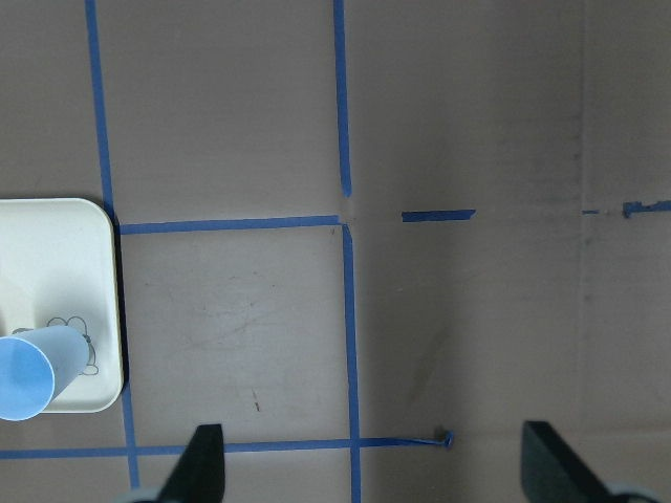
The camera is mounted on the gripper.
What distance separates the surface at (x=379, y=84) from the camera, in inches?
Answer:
Around 18.8 inches
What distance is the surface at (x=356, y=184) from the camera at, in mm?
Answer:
Around 489 millimetres
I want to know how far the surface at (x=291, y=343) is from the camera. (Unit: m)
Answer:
Around 0.508 metres
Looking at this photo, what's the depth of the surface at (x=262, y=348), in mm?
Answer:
Around 509 millimetres
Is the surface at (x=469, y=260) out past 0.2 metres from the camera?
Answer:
Yes
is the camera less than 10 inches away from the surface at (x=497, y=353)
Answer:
No
